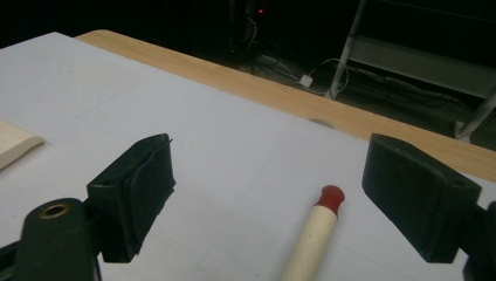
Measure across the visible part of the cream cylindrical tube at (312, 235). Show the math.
Real size ≈ 2.0 cm
Edges: (302, 231), (327, 241)
Size in the image = √((327 − 302)² + (241 − 231)²) = 27 px
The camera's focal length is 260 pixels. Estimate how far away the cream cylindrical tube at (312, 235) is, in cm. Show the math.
Depth = focal length × real size / size in the image = 260 × 2.0 / 27 = 19.3 cm
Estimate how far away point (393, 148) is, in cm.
8.4
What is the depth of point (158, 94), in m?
0.37
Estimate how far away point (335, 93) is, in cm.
154.3
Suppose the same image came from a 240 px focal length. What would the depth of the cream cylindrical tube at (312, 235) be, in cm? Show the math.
Depth = focal length × real size / size in the image = 240 × 2.0 / 27 = 17.8 cm
